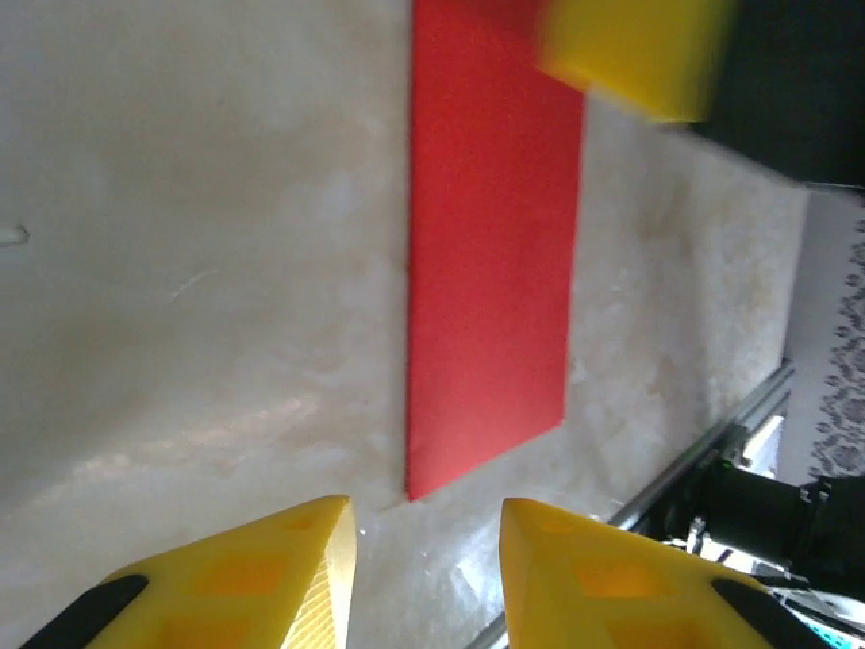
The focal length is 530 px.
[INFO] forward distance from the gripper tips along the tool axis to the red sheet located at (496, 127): 12.0 centimeters
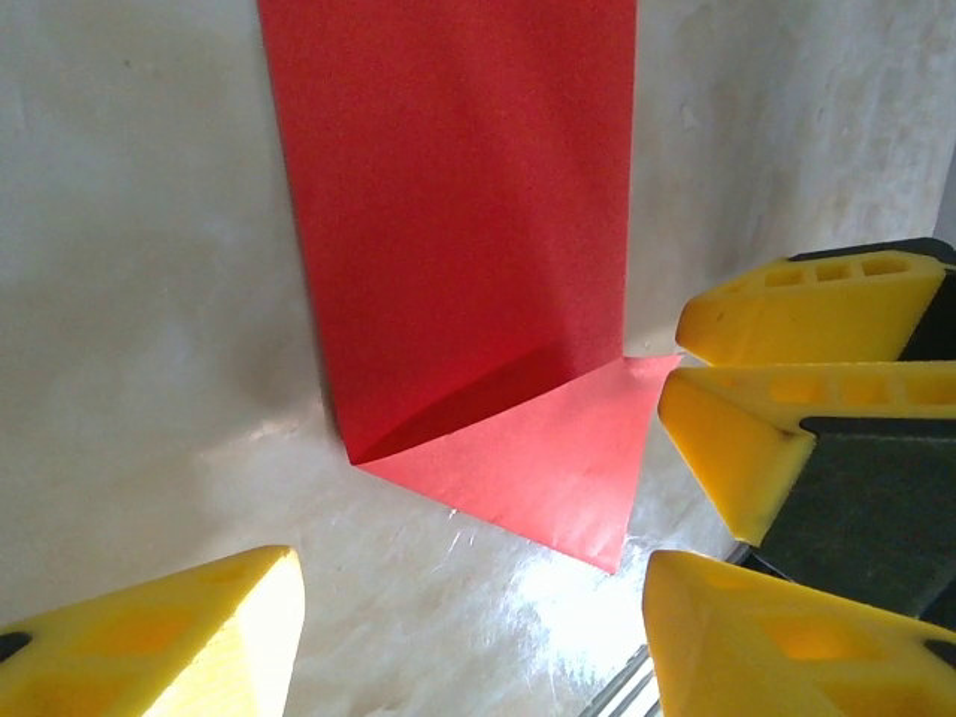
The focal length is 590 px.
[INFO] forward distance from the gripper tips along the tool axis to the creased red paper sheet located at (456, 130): 5.5 centimeters
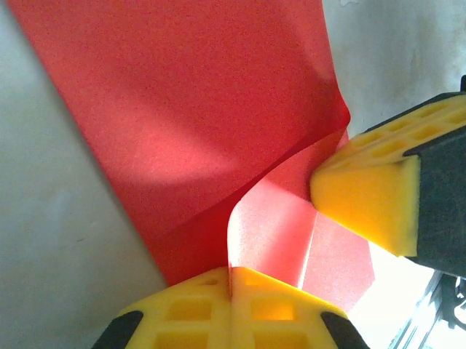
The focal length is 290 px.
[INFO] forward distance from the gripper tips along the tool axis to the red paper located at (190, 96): 1.0 centimeters
